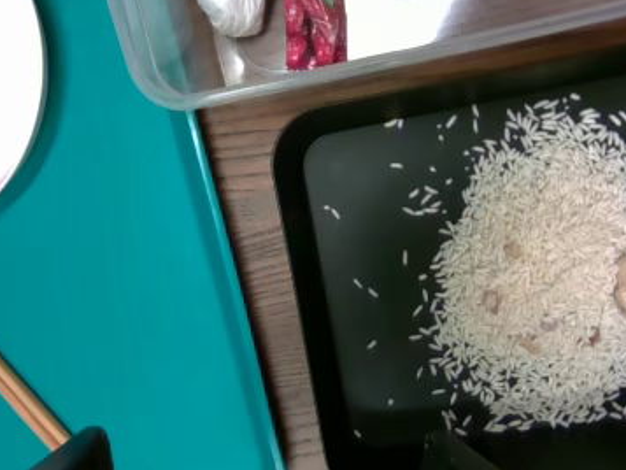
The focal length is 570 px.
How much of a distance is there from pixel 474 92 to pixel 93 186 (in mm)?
201

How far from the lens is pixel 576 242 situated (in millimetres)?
280

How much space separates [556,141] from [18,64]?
27.5cm

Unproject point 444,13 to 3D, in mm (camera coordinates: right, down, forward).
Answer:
(62, -105, 279)

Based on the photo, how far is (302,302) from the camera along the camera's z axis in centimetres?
29.3

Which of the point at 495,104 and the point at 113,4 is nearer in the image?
the point at 113,4

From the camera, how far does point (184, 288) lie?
0.994 feet

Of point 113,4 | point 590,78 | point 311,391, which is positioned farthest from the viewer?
point 311,391

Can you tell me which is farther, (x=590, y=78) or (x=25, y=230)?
(x=25, y=230)

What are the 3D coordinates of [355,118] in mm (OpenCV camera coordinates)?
(20, -57, 283)

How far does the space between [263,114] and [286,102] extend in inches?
0.52

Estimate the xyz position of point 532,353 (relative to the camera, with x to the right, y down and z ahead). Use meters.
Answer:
(0.108, 0.059, 0.291)

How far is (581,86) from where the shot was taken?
0.276 meters

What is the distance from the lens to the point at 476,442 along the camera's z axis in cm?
29.7

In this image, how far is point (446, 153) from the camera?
284 mm

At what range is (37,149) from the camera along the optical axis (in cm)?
30.2

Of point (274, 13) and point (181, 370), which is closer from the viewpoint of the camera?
point (274, 13)

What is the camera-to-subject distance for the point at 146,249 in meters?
0.303

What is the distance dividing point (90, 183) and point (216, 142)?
7.4 centimetres

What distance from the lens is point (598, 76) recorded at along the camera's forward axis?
27.4cm

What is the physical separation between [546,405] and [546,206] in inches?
3.98

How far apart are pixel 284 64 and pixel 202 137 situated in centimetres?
5.6

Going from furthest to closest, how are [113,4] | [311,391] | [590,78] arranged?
[311,391] > [590,78] > [113,4]
